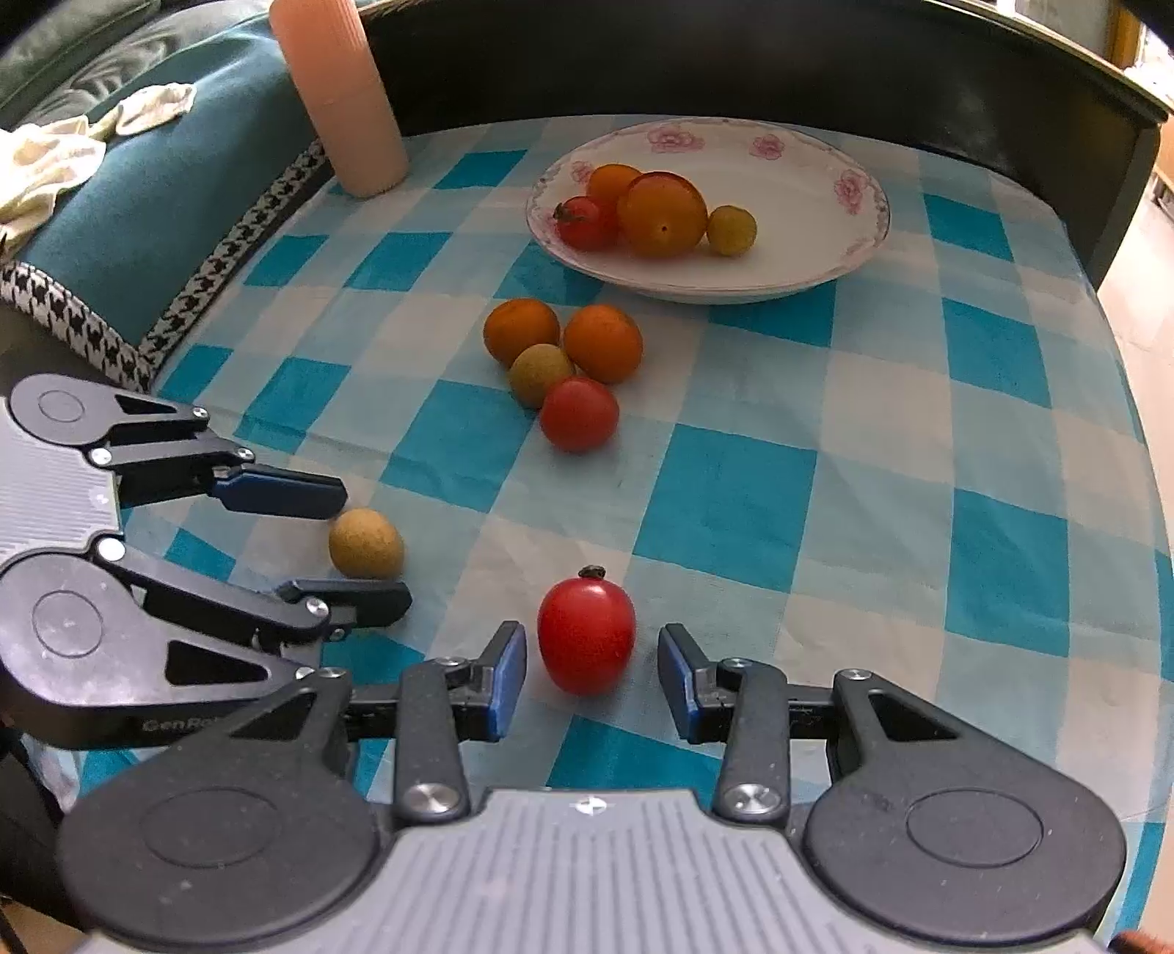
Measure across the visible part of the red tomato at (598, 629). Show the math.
Actual span ≈ 2.6 cm
Edges: (537, 635), (635, 627)
Span in the image = sqrt((635 - 537)^2 + (635 - 627)^2) = 98 px
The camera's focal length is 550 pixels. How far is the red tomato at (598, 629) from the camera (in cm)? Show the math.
Distance from the camera = focal length * actual span / span in the image = 550 * 2.6 / 98 = 14.6 cm
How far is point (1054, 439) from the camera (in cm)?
17.1
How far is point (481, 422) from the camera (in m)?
0.227
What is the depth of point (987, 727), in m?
0.133
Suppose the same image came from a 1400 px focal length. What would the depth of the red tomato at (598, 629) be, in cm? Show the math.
Distance from the camera = focal length * actual span / span in the image = 1400 * 2.6 / 98 = 37.1 cm
